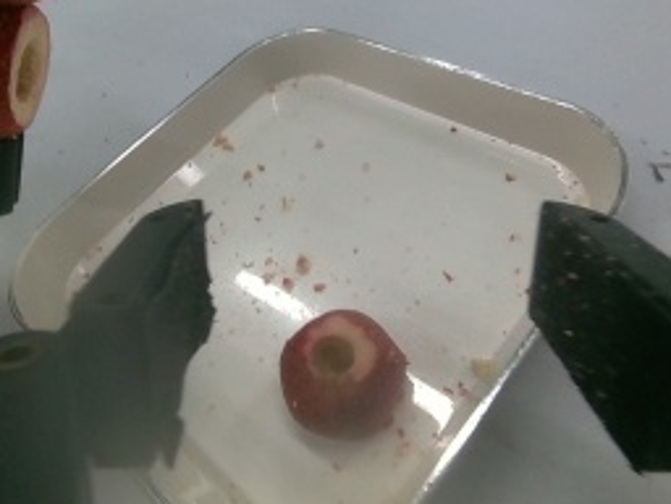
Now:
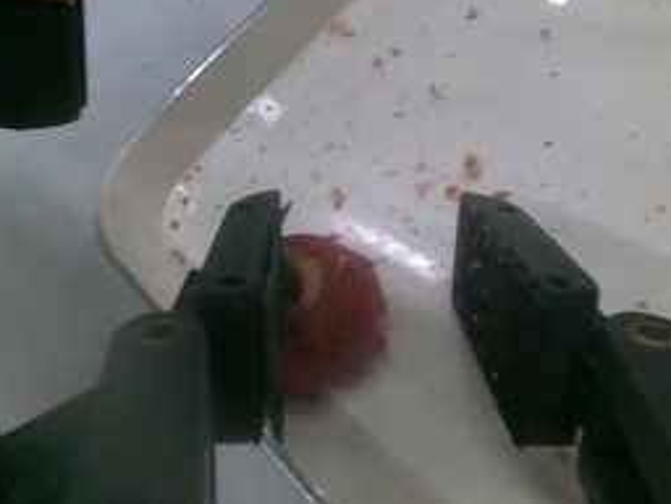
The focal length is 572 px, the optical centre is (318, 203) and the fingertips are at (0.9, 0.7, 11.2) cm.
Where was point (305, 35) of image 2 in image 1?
[195, 145]
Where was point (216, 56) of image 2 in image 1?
[125, 155]
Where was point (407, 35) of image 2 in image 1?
[271, 155]
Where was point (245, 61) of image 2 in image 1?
[147, 162]
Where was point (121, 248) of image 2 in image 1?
[30, 315]
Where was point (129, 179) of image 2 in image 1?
[40, 257]
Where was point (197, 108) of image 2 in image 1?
[104, 199]
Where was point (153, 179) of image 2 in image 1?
[60, 257]
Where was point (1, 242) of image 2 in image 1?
out of view
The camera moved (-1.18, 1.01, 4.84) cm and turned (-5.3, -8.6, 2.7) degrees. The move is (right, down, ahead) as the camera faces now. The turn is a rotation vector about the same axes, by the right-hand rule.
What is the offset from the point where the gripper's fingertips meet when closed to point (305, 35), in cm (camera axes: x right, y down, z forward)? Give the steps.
In image 1: (195, 145)
Lens distortion: small
With the camera's turn undone = (195, 145) rotated by (5.3, 8.6, -2.7) degrees = (278, 96)
Parallax in y = 96 - 35 = 61 px
Pixels from centre = 96 - 203 = -107 px
Depth = (focal length · move down - pixels from centre · move ahead) / parallax = (572 · 1.01 - (-107) · 4.84) / 61 = (577.72 - (-517.88)) / 61 = 1095.6 / 61 = 18.0 cm
Right of the camera = (x - centre x) · depth / focal length = (305 - 318) · 18.0 / 572 = -0.4 cm
Down from the camera = (y - centre y) · depth / focal length = (35 - 203) · 18.0 / 572 = -5.3 cm
From the fingertips = (right, down, depth) - fingertips = (-0.4, -5.3, 18.0) - (0.9, 0.7, 11.2) = (-1.3, -6.0, 6.8) cm
Between the fingers? no
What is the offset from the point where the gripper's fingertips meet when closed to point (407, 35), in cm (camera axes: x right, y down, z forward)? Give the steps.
In image 1: (271, 155)
Lens distortion: small
With the camera's turn undone = (271, 155) rotated by (5.3, 8.6, -2.7) degrees = (354, 101)
Parallax in y = 101 - 35 = 66 px
Pixels from centre = 101 - 203 = -102 px
Depth = (focal length · move down - pixels from centre · move ahead) / parallax = (572 · 1.01 - (-102) · 4.84) / 66 = (577.72 - (-493.68)) / 66 = 1071.4 / 66 = 16.2 cm
Right of the camera = (x - centre x) · depth / focal length = (407 - 318) · 16.2 / 572 = 2.5 cm
Down from the camera = (y - centre y) · depth / focal length = (35 - 203) · 16.2 / 572 = -4.8 cm
From the fingertips = (right, down, depth) - fingertips = (2.5, -4.8, 16.2) - (0.9, 0.7, 11.2) = (1.6, -5.5, 5.0) cm
Between the fingers? no
